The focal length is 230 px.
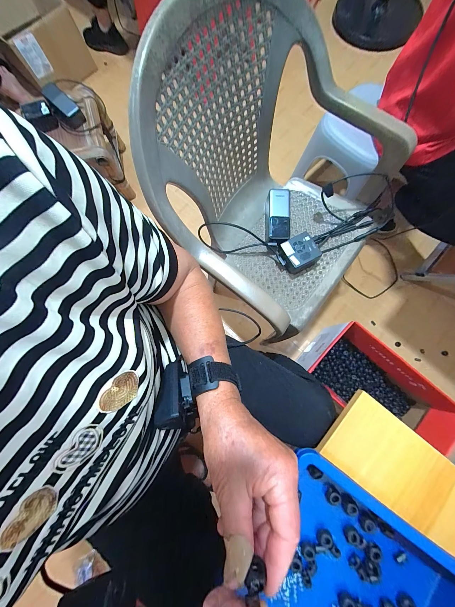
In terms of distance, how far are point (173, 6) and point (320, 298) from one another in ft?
1.74

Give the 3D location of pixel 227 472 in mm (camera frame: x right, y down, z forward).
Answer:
(0, 135, 181)

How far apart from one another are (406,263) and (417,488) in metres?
0.83

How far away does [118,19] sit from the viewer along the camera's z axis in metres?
1.25

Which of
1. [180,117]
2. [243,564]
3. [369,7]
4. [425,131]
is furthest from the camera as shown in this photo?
[369,7]

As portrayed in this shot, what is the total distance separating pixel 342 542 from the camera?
0.29 m

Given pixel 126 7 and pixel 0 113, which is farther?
pixel 126 7

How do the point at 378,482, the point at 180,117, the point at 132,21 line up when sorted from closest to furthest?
1. the point at 378,482
2. the point at 180,117
3. the point at 132,21

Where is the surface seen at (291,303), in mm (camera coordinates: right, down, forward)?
(157, 0, 550)

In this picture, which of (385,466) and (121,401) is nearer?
(121,401)

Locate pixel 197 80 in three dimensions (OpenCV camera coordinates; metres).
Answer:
(-0.044, -0.334, 0.338)

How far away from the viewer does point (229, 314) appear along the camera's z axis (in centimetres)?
87.1

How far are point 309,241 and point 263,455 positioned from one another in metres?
0.49

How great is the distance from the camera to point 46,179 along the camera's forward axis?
118 millimetres

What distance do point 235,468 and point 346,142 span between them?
87.1 cm

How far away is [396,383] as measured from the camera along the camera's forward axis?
74.7cm

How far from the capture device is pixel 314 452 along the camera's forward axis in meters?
0.26

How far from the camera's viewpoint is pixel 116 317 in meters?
0.19

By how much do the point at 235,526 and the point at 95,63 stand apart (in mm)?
1802

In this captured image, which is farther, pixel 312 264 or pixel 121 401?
pixel 312 264

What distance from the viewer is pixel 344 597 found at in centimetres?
27.2

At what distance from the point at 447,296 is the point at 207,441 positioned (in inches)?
43.22

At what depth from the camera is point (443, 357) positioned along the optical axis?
81.8cm
